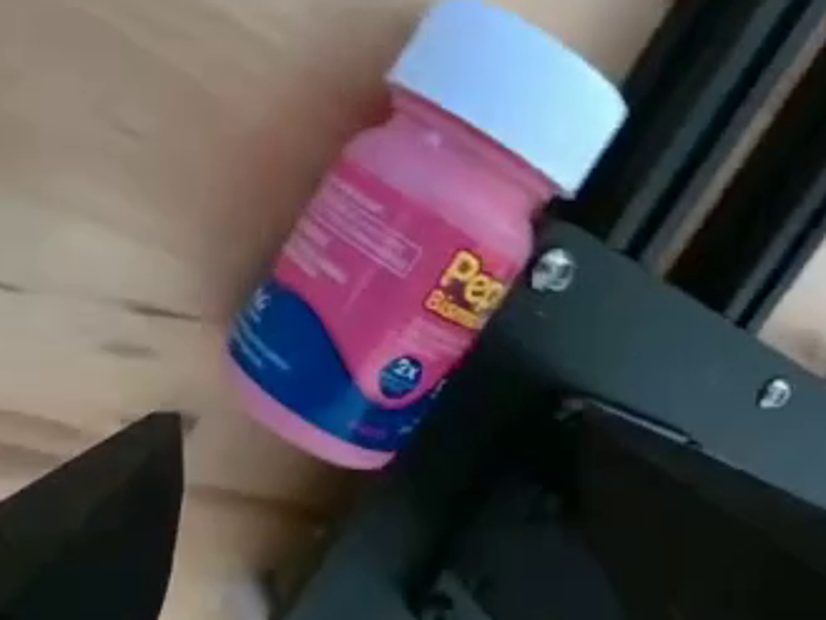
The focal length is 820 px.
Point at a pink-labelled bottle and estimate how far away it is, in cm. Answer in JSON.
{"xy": [402, 259], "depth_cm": 13.2}
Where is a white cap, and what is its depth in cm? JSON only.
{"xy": [485, 64], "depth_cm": 12.8}
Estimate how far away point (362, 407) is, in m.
0.138
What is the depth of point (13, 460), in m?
0.154
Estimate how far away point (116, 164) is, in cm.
13.7
